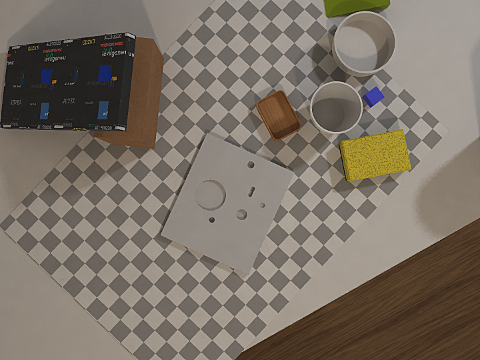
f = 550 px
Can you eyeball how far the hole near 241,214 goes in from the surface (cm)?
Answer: 0.5 cm
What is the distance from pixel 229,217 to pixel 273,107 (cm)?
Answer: 18.0 cm
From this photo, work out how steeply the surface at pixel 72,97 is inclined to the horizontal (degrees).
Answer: 33°
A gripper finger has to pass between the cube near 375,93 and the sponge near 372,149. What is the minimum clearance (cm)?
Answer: 4.3 cm
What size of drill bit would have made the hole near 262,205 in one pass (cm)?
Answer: 0.8 cm
